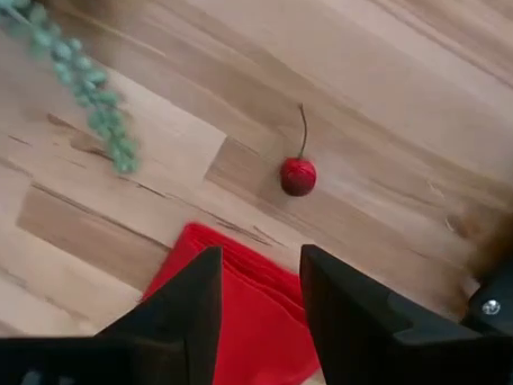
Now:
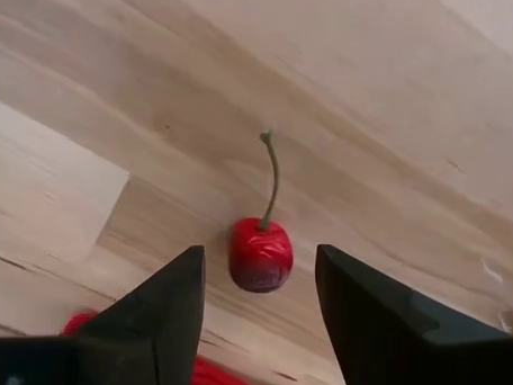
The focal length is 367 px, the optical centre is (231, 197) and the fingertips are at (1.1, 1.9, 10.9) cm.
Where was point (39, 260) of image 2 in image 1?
[171, 190]
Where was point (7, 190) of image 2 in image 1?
[159, 147]
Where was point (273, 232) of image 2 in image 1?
[304, 162]
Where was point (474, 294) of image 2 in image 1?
[427, 205]
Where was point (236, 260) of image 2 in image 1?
[283, 180]
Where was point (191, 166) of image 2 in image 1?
[260, 130]
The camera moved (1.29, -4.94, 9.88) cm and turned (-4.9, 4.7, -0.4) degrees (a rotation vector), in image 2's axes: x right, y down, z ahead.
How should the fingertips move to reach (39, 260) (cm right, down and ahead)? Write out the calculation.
Same point in image 1: (171, 190)
Lens distortion: small
Corrected for the turn = (171, 190) rotated by (4.9, -4.7, 0.4) degrees = (139, 158)
Shift in y = 158 - 260 = -102 px
Pixels from centre = 158 - 197 = -39 px
Depth = (focal length · move down - pixels from centre · move ahead) / shift = (367 · (-4.94) - (-39) · 9.88) / (-102) = (-1812.98 - (-385.32)) / (-102) = -1427.66 / (-102) = 14.0 cm
Right of the camera = (x - centre x) · depth / focal length = (39 - 231) · 14.0 / 367 = -7.3 cm
Down from the camera = (y - centre y) · depth / focal length = (260 - 197) · 14.0 / 367 = 2.4 cm
From the fingertips = (right, down, depth) - fingertips = (-7.3, 2.4, 14.0) - (1.1, 1.9, 10.9) = (-8.4, 0.5, 3.1) cm
Is that point where the fingertips would close? no
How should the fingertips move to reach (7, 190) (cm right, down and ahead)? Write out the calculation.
Same point in image 1: (159, 147)
Lens distortion: small
Corrected for the turn = (159, 147) rotated by (4.9, -4.7, 0.4) degrees = (126, 113)
Shift in x = 126 - 7 = 119 px
Pixels from centre = 126 - 231 = -105 px
Depth = (focal length · move right - pixels from centre · move ahead) / shift = (367 · 1.29 - (-105) · 9.88) / 119 = (473.43 - (-1037.4)) / 119 = 1510.83 / 119 = 12.7 cm
Right of the camera ≈ -7.9 cm
Down from the camera ≈ -0.3 cm
From the fingertips = (right, down, depth) - fingertips = (-7.9, -0.3, 12.7) - (1.1, 1.9, 10.9) = (-9.0, -2.2, 1.8) cm
Is that point where the fingertips would close? no
